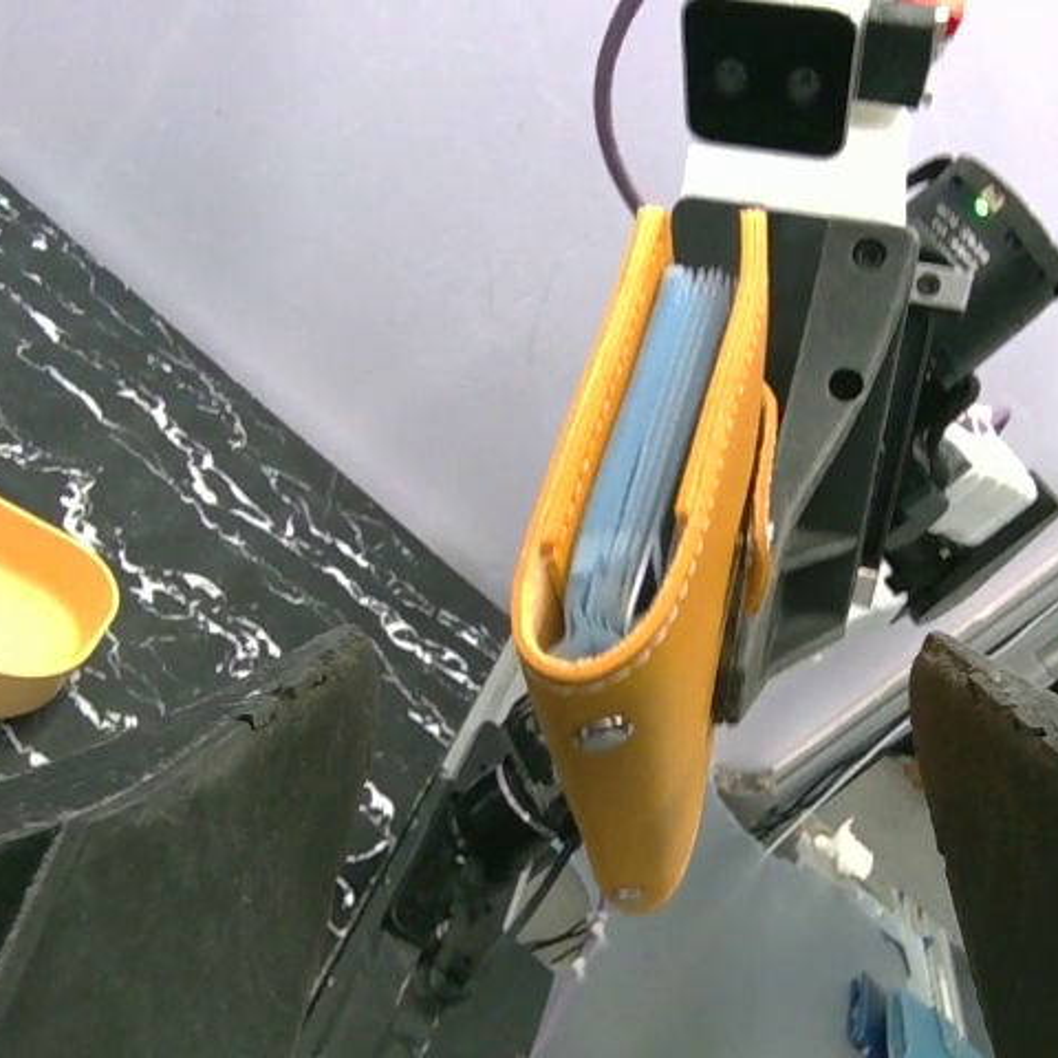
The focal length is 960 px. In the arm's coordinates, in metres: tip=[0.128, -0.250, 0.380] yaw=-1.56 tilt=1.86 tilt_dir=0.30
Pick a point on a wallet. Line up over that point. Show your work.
Wallet: pixel (642, 560)
Going straight down, the gripper lands: below the image
Gap right in the image ≈ -0.021 m
Gap up in the image ≈ -0.030 m, after correcting for the viewing angle (in raw pixels, the point is above the landing spot)
Image right, in the arm's axes = (cos(yaw), sin(yaw)) = (cos(-1.56), sin(-1.56)) = (0.011, -1.000)
Image up, in the arm's axes = (-sin(yaw), cos(yaw)) = (1.000, 0.011)
Move = gap right · image right + gap up · image up = -0.021 · (0.011, -1.000) + (-0.030) · (1.000, 0.011) = (-0.030, 0.021) m
New position = tip + move = (0.128, -0.250) + (-0.030, 0.021) = (0.098, -0.229) m
Distance to move = √((-0.030)² + 0.021²) = 0.037 m
Already lined up (within 0.02 m)? 0.037 ≥ 0.02, so no
